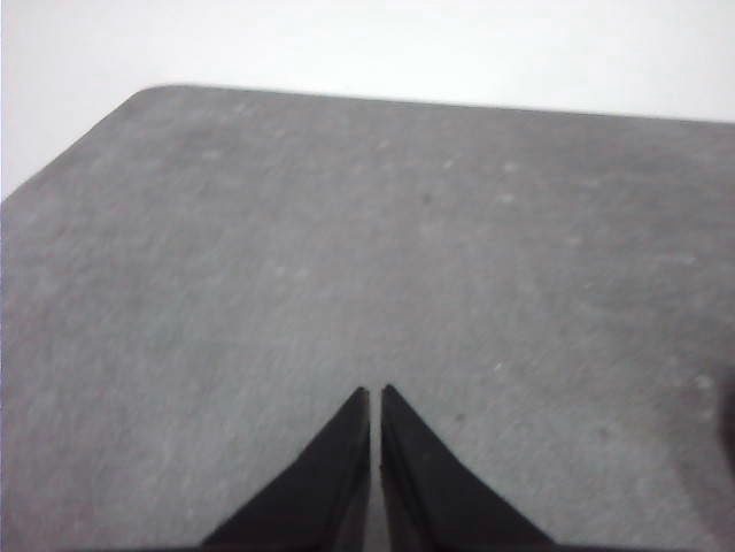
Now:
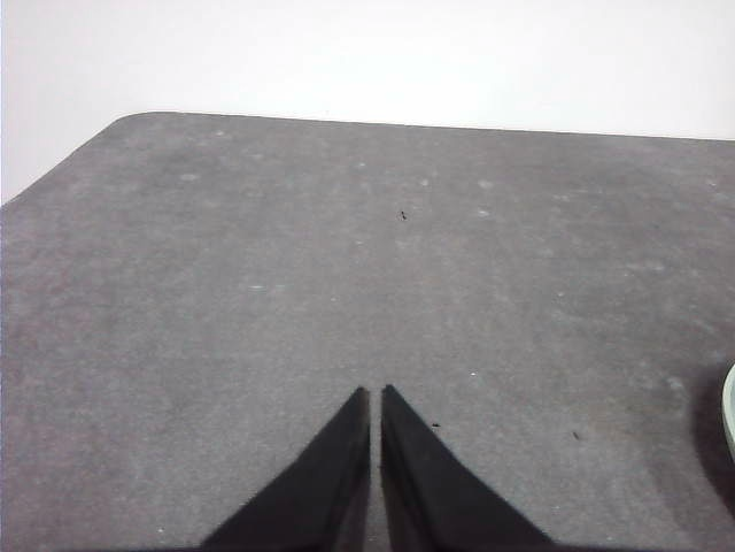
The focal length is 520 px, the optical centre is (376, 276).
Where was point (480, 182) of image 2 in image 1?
[506, 165]
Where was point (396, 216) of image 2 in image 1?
[420, 200]
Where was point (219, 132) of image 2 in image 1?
[240, 107]
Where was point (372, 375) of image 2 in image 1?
[396, 365]
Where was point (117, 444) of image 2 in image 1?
[146, 427]
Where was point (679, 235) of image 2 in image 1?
[710, 226]
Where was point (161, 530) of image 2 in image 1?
[187, 515]
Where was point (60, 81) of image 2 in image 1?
[81, 51]
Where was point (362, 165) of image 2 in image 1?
[385, 144]
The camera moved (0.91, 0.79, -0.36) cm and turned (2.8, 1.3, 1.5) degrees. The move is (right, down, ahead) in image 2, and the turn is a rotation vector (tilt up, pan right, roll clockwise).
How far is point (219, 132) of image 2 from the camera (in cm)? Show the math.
In image 1: (240, 107)
Lens distortion: small
Corrected for the turn = (240, 107) rotated by (-2.8, -1.3, -1.5) degrees = (225, 137)
Disparity in x = 225 − 219 = 6 px, too small to triangulate
Estimated depth ≈ 63.6 cm
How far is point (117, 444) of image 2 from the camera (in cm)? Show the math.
In image 1: (146, 427)
Lens distortion: small
Corrected for the turn = (146, 427) rotated by (-2.8, -1.3, -1.5) degrees = (132, 463)
Disparity in y = 463 − 444 = 19 px
Pixels from centre = 463 − 276 = 187 px
Depth = (focal length × move down − pixels from centre × move ahead) / disparity = (520 × 0.79 − 187 × (-0.36)) / 19 = (410.8 − (-67.32)) / 19 = 478.12 / 19 = 25.2 cm
